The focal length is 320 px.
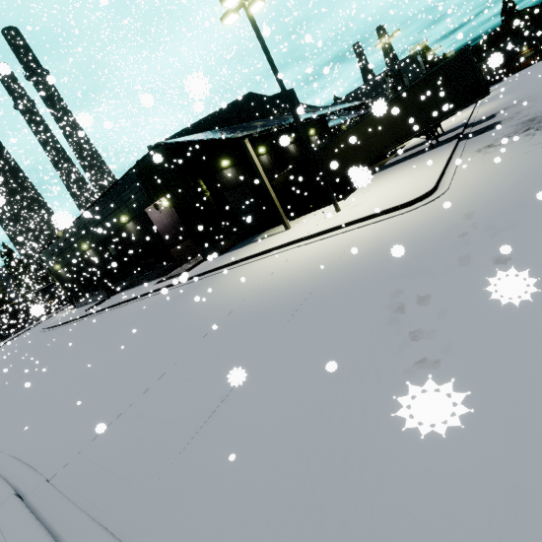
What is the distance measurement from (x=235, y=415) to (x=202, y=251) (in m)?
18.1

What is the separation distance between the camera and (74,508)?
16.0 feet

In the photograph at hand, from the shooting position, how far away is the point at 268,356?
6343 millimetres

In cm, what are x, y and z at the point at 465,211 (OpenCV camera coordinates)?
(515, -158, 815)

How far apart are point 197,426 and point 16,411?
10.3 meters

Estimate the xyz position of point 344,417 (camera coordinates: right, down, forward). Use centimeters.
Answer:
(92, 182, 398)

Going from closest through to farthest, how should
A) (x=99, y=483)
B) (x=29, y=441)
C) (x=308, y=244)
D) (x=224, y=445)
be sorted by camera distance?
1. (x=224, y=445)
2. (x=99, y=483)
3. (x=29, y=441)
4. (x=308, y=244)

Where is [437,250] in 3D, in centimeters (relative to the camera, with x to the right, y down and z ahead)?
(369, -46, 689)

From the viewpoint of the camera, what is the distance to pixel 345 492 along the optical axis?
3.15 meters

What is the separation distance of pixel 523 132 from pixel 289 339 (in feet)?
46.4

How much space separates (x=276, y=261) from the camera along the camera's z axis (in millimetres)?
13218

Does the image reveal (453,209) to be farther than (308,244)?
No

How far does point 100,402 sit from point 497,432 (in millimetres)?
8818

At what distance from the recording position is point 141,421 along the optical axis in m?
6.48

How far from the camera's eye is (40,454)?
7360mm

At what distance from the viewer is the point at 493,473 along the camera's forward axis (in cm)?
266

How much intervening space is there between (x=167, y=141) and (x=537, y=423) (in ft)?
68.9

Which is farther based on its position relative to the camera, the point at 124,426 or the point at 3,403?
the point at 3,403

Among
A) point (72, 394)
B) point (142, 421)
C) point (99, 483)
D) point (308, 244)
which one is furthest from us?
point (308, 244)

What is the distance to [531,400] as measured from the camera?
9.90ft

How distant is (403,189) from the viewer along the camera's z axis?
12771 mm

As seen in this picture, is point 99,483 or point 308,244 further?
point 308,244

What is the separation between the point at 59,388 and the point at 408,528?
41.6 feet
